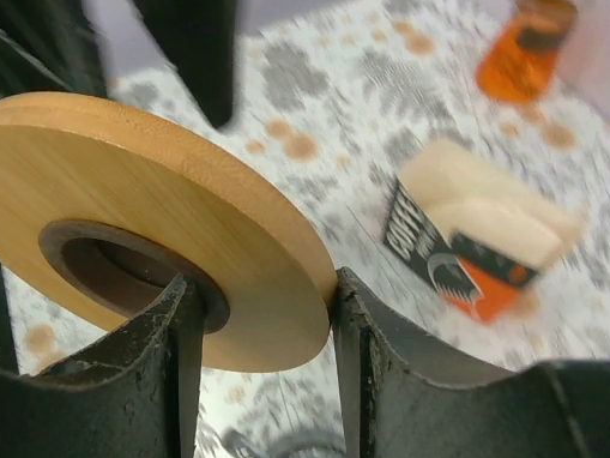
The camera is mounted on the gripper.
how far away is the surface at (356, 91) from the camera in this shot In this image, the depth of the surface at (356, 91) is roughly 23.8 in.
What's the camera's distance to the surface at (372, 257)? The estimated depth of the surface at (372, 257) from the camera is 19.4 in.
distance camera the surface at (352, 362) The z-distance from the camera to the surface at (352, 362) is 4.6 in.
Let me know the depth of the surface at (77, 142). The surface at (77, 142) has a depth from the camera of 3.7 in.
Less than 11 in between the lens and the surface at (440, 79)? No
